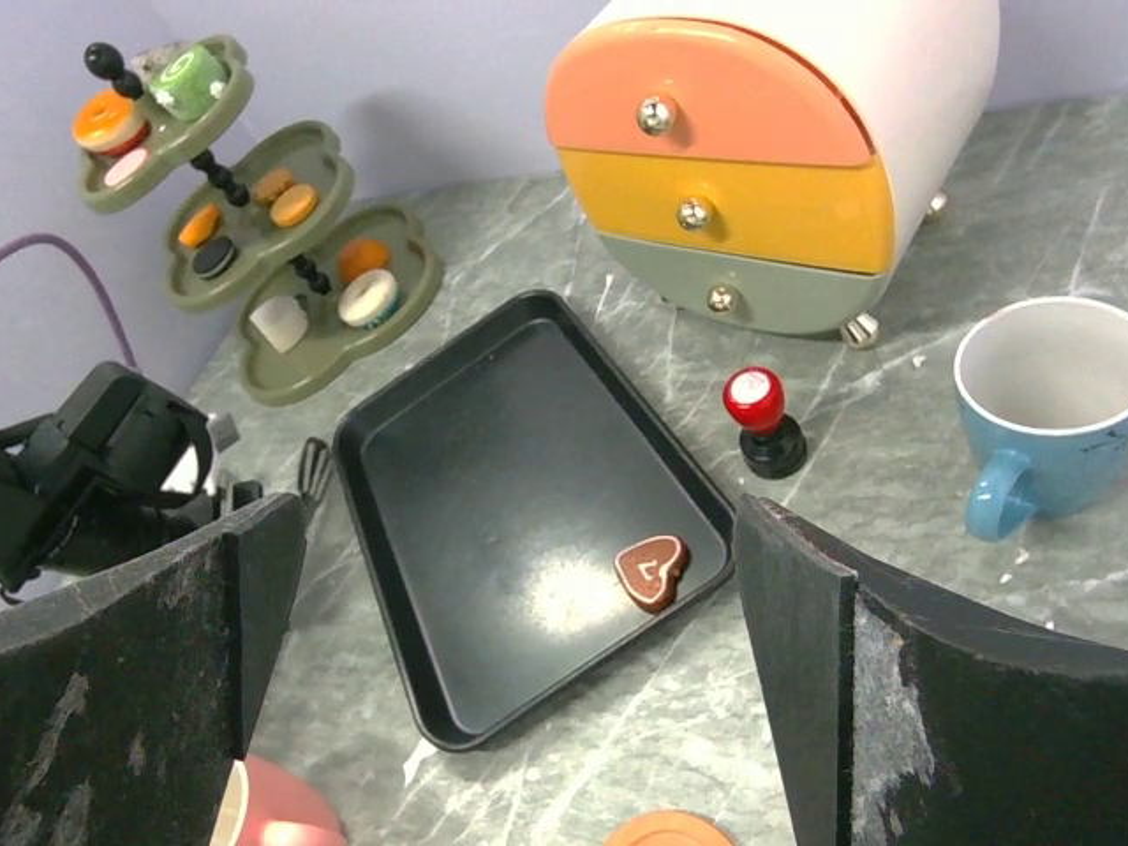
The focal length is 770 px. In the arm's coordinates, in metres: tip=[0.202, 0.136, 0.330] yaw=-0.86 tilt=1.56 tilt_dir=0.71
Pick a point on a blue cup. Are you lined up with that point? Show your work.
Blue cup: pixel (1058, 362)
Where the gripper would land if it went straight down: (803, 839)
Gap right in the image: about 0.183 m
Gap up in the image: about 0.192 m
Image right, in the arm's axes = (cos(yaw), sin(yaw)) = (cos(-0.86), sin(-0.86)) = (0.652, -0.758)
Image up, in the arm's axes = (-sin(yaw), cos(yaw)) = (0.758, 0.652)
Move = gap right * image right + gap up * image up = 0.183 * (0.652, -0.758) + 0.192 * (0.758, 0.652) = (0.265, -0.014) m
Goal = tip + move = (0.202, 0.136) + (0.265, -0.014) = (0.467, 0.122) m
Length of the move = sqrt(0.265^2 + (-0.014)^2) = 0.265 m
Lined up (within 0.02 m)? 0.265 >= 0.02, so no
